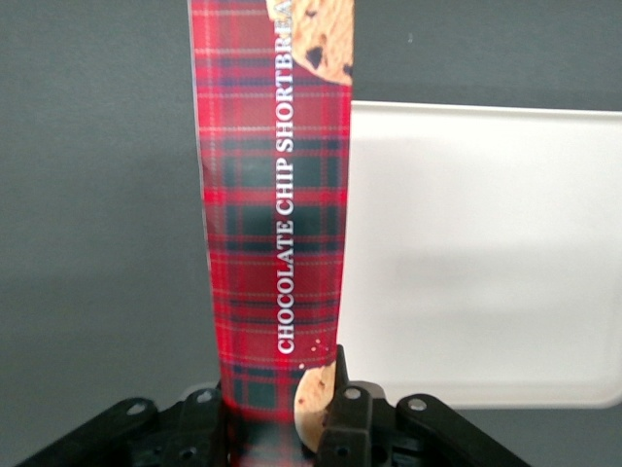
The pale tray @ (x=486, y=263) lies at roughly 338 mm from the camera.
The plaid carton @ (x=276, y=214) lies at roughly 100 mm from the camera.
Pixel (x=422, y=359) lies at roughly 346 mm from the camera.
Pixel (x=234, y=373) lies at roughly 113 mm from the camera.
